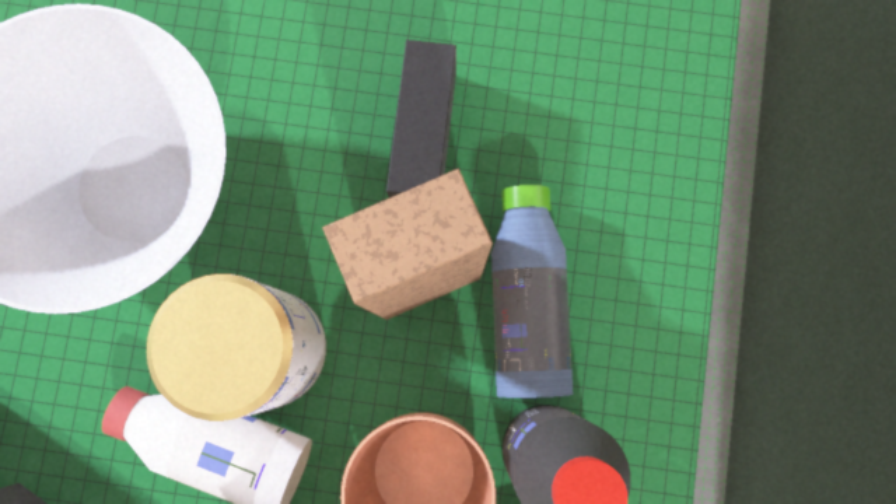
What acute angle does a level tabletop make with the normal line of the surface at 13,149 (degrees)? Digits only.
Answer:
31
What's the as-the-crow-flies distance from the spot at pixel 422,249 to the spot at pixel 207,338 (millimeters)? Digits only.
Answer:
128
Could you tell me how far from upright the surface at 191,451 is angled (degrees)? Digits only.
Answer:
87
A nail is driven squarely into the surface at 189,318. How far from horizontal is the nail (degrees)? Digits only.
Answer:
90
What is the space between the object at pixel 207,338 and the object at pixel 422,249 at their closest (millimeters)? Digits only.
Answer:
39
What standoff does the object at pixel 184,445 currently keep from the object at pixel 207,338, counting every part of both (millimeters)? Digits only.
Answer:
3
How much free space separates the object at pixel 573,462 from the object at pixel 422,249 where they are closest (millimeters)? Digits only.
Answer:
87
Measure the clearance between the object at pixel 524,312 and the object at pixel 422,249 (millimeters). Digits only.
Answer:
7
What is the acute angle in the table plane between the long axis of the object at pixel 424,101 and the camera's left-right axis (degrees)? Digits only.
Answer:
83
